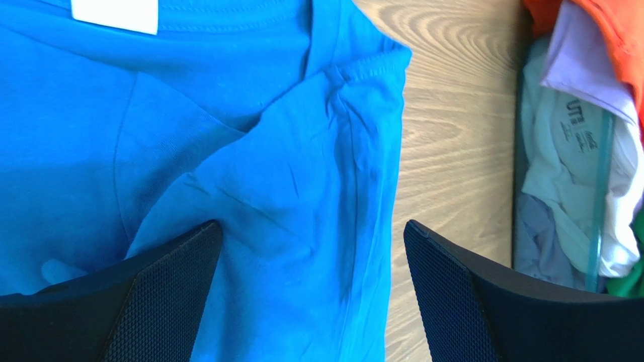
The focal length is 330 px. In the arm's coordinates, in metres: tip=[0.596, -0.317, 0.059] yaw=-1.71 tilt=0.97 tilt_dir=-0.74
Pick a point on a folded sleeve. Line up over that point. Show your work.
Folded sleeve: pixel (302, 173)
Where the gripper would land: (289, 219)
Error right in the image ~ 0.008 m
Error up in the image ~ 0.022 m
Image right, in the arm's axes = (cos(yaw), sin(yaw)) = (cos(-1.71), sin(-1.71)) = (-0.139, -0.990)
Image up, in the arm's axes = (-sin(yaw), cos(yaw)) = (0.990, -0.139)
Move = error right * image right + error up * image up = 0.008 * (-0.139, -0.990) + 0.022 * (0.990, -0.139) = (0.021, -0.011) m
New position = tip + move = (0.596, -0.317) + (0.021, -0.011) = (0.617, -0.328) m
Distance to move = sqrt(0.021**2 + (-0.011)**2) = 0.024 m
Lined up before moving (within 0.02 m)? 0.024 >= 0.02, so no
